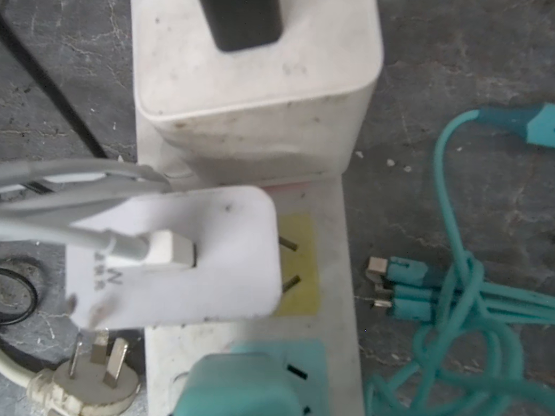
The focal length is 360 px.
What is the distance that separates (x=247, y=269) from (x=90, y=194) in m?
0.04

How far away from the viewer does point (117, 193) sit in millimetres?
74

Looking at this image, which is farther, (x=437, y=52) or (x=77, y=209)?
(x=437, y=52)

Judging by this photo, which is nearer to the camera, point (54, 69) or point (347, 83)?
point (347, 83)

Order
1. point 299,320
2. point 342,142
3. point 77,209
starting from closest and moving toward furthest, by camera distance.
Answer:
1. point 77,209
2. point 342,142
3. point 299,320

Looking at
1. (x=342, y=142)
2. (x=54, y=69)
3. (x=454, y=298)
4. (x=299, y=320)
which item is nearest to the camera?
(x=342, y=142)

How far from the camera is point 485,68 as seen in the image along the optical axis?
6.45 inches

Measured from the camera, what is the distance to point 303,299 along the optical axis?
5.00 inches

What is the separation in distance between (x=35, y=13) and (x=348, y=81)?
18.9 centimetres

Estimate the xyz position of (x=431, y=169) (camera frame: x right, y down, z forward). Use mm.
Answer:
(64, -15, 159)

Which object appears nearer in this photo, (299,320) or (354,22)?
(354,22)

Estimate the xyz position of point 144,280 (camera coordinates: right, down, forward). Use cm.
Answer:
(-3.0, 1.5, 7.7)

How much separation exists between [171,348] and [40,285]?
0.09 metres

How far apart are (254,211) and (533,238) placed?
13.0 centimetres

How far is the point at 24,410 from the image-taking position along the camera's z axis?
15.3 cm

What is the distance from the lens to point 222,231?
7.9cm

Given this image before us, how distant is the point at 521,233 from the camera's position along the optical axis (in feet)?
0.50

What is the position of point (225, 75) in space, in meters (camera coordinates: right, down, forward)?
(-0.012, -0.027, 0.079)

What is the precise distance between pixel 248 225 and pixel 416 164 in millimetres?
106

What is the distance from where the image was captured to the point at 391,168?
0.16 meters

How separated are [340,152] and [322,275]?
4.2 centimetres

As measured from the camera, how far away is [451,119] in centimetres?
16.1

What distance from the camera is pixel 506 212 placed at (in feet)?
0.51
